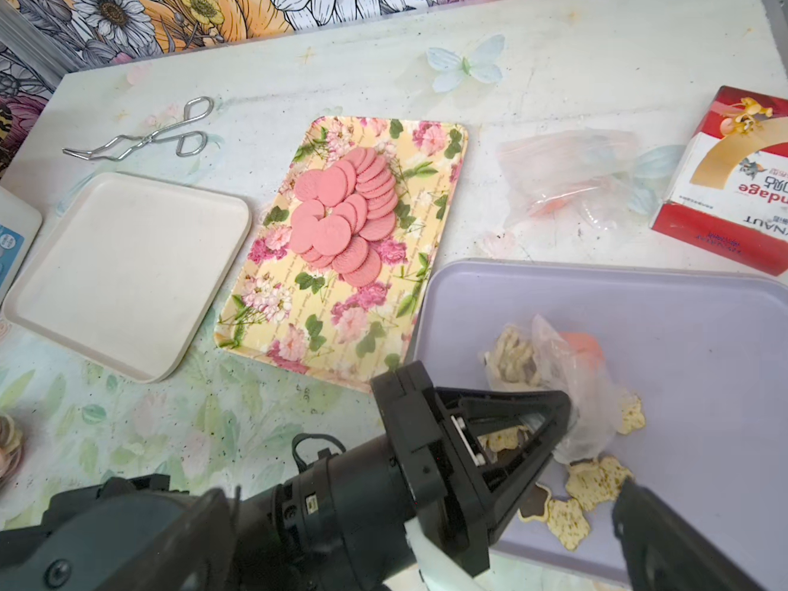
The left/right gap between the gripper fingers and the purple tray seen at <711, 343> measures 227 millimetres right.
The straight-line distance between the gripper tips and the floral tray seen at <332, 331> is 315 millimetres.
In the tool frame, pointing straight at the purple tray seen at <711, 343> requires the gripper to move down.
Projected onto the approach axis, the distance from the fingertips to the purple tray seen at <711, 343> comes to 204 millimetres.
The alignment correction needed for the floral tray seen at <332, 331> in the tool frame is 97 millimetres left and 134 millimetres down.
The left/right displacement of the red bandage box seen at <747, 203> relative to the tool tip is 255 millimetres right.
